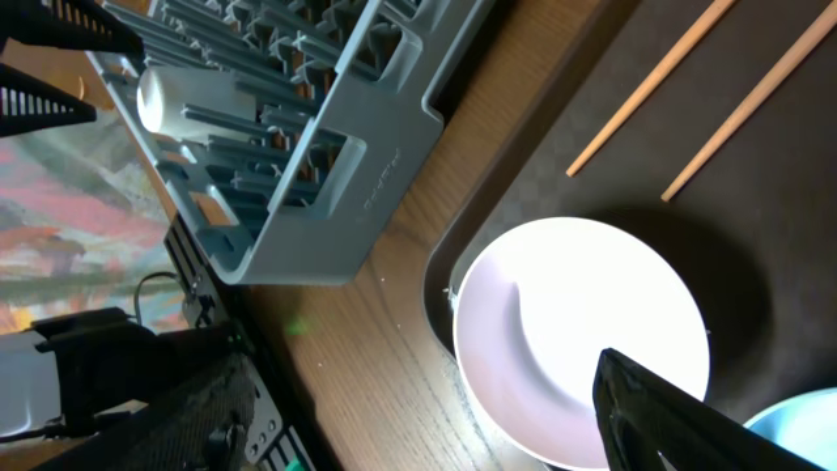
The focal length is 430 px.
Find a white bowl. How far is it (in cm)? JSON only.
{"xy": [570, 292], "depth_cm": 24.1}
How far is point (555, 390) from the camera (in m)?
0.244
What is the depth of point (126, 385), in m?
0.320
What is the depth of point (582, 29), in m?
0.252
